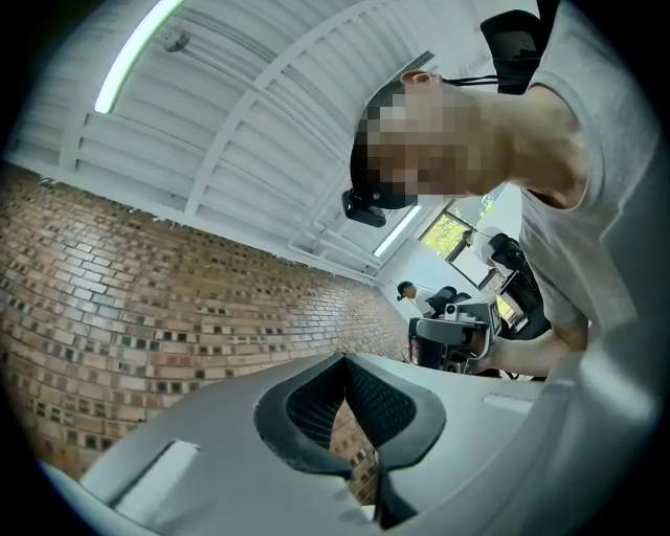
Is the distance from the camera to the spot at pixel (280, 147) greater than the distance to the spot at pixel (371, 229)? (yes/no) -> No.
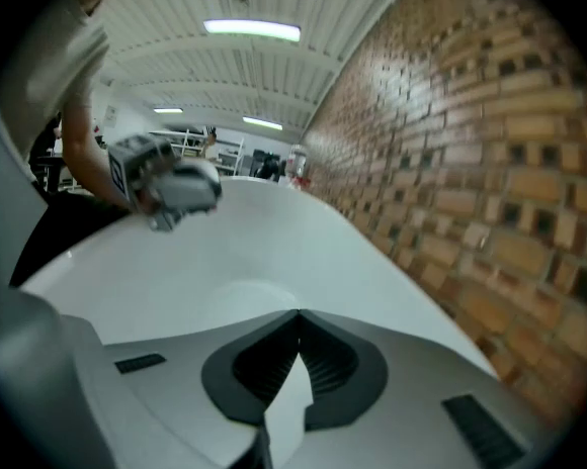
Is the distance from the camera to the spot at pixel (349, 180) greater than the distance to the spot at pixel (375, 224)? (yes/no) -> Yes.
